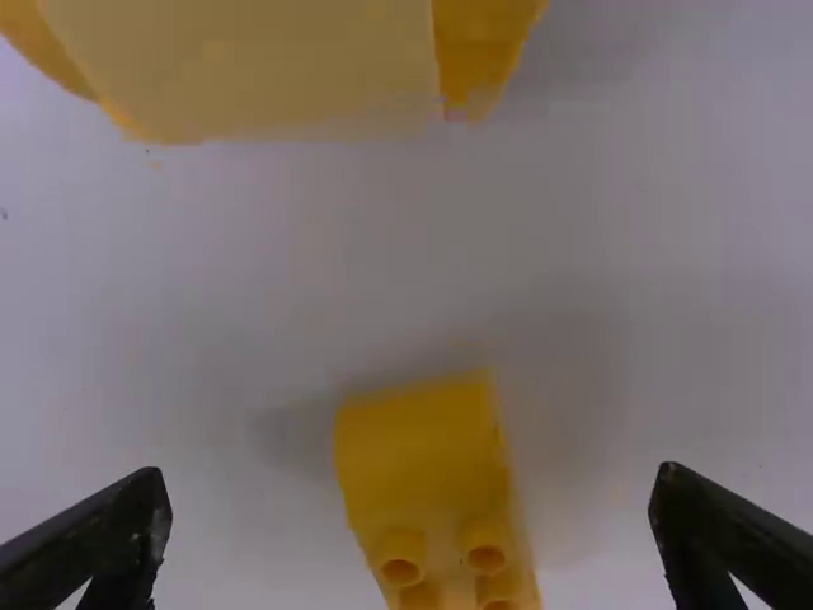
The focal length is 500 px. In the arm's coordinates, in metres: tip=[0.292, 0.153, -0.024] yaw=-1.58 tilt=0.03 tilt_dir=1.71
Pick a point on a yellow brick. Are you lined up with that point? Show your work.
Yellow brick: at (426, 464)
Going straight down, the gripper lands at: (411, 493)
Gap right in the image ≈ 0.002 m
Gap up in the image ≈ 0.010 m
Image right, in the arm's axes = (cos(yaw), sin(yaw)) = (cos(-1.58), sin(-1.58)) = (-0.009, -1.000)
Image up, in the arm's axes = (-sin(yaw), cos(yaw)) = (1.000, -0.009)
Move = gap right × image right + gap up × image up = 0.002 × (-0.009, -1.000) + 0.010 × (1.000, -0.009) = (0.010, -0.002) m
Target = tip + move = (0.292, 0.153) + (0.010, -0.002) = (0.302, 0.151) m
Distance to move = √(0.010² + (-0.002)²) = 0.010 m
Lined up (within 0.02 m)? 0.010 < 0.02, so yes
